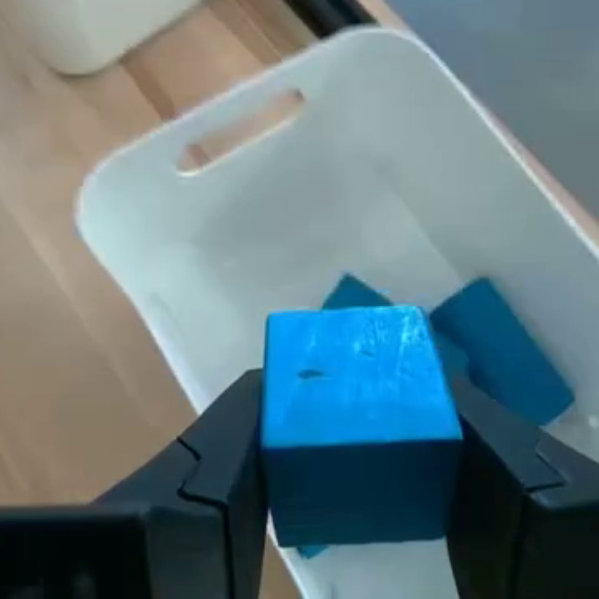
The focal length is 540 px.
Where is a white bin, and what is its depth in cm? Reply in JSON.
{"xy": [385, 190], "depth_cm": 26.6}
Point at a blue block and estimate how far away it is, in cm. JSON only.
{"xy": [358, 413], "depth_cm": 8.1}
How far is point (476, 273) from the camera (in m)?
0.245
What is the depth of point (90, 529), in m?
0.035
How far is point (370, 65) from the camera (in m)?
0.212
